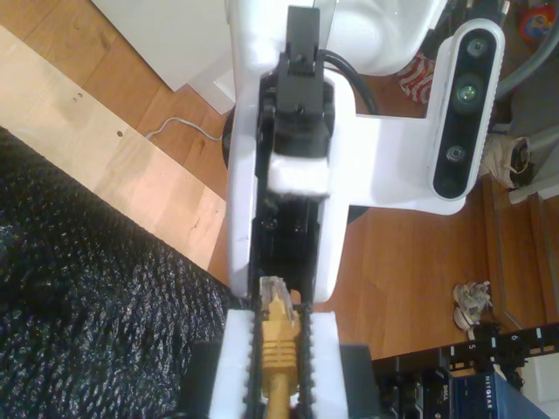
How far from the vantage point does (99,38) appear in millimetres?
1703

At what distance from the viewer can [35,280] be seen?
0.429 meters

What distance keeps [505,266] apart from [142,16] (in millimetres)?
2601

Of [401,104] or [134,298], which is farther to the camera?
[401,104]

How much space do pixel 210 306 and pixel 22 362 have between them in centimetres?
19.2

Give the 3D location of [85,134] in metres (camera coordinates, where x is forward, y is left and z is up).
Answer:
(0.629, 0.236, 0.085)

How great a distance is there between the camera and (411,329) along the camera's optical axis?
245.1 cm

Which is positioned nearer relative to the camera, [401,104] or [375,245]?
[375,245]

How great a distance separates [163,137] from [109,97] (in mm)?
215

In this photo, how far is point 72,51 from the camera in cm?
161.0

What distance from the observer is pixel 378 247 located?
245.7cm

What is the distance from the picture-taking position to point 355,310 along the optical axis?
2.159 meters

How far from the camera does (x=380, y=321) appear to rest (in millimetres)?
2271

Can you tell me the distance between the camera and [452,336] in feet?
8.952

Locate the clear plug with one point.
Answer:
(274, 291)

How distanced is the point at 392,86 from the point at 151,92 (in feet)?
6.698

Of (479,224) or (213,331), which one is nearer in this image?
(213,331)

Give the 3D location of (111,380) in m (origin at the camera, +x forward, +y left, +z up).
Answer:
(0.454, 0.148, -0.147)
